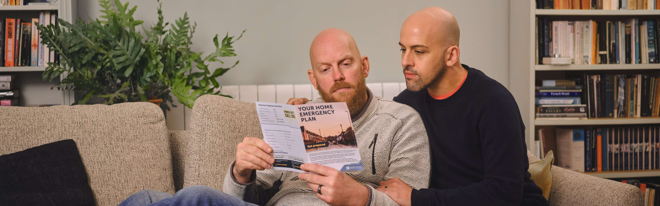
What's the 3D distance the book spine @ (40, 45) to the yellow cushion @ (542, 173) (m)?
2.20
Estimate the actual length of the book spine @ (40, 45). [m]
0.25
What distance is the yellow cushion @ (542, 173) from the camera at (m)?
1.44
